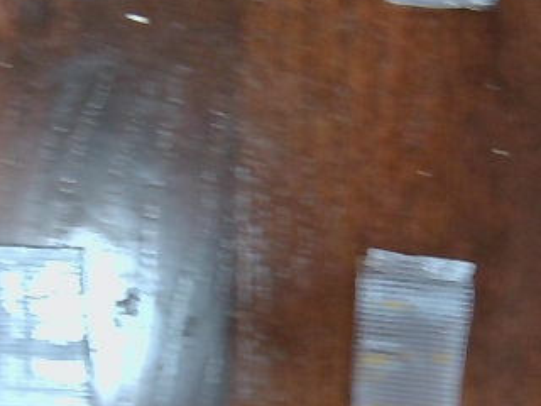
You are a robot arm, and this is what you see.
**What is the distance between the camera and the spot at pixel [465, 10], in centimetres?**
Depth: 23.7 centimeters.

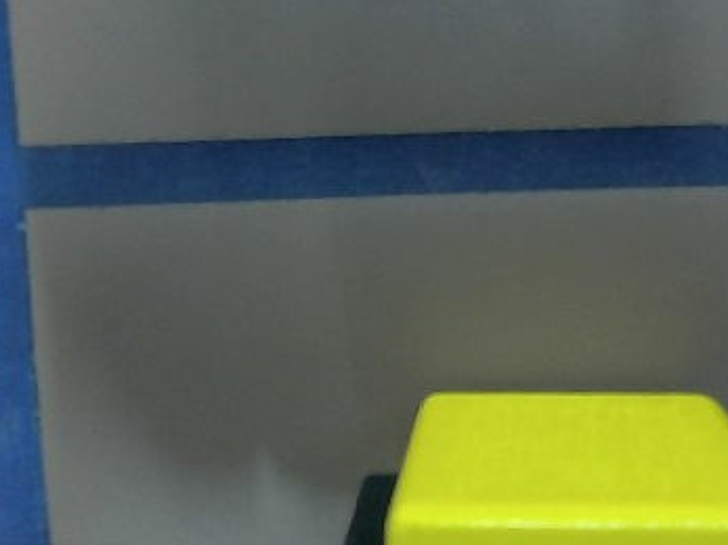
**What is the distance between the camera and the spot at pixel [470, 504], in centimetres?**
Depth: 11.8 centimeters.

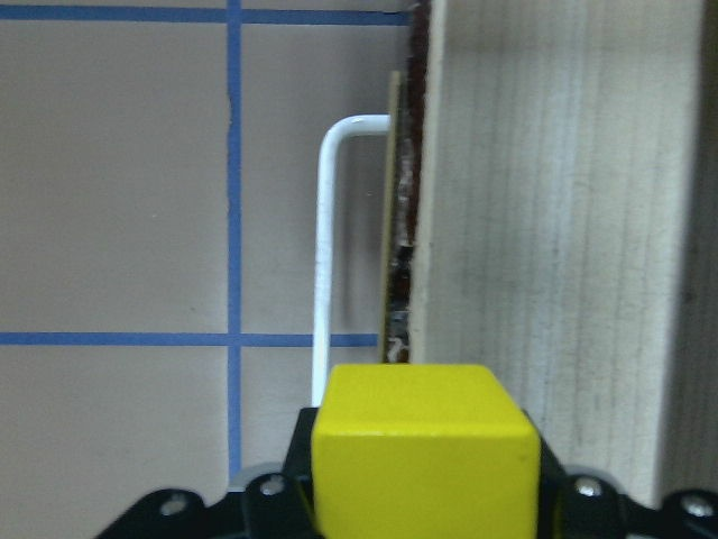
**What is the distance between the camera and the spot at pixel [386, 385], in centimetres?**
Depth: 14.1 centimeters.

